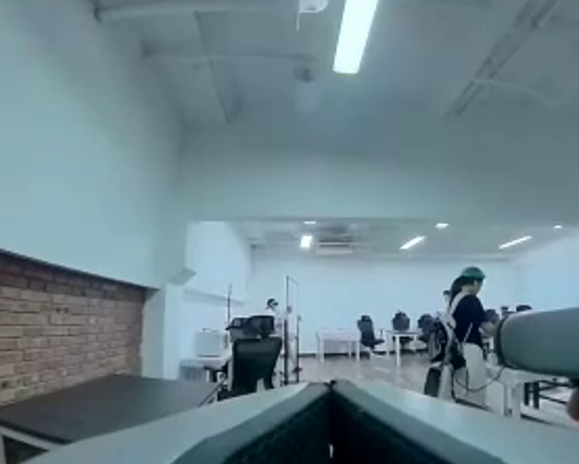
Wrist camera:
Distance of the surface at (527, 203) from the lens? Reply in plain English.
Roughly 2.91 m from the viewpoint.

Has the surface at (356, 11) got more than 0.6 m of space between it and the camera?
yes

what is distance of the surface at (394, 264) to the camera
Reply in plain English.
I'd say 5.35 m.

What's the camera depth reading for the surface at (385, 314)? Reply in plain English.
5.16 m, roughly.

The surface at (251, 95) is how far from the surface at (258, 195)? Reply in plain English.
My estimate is 1.01 m.

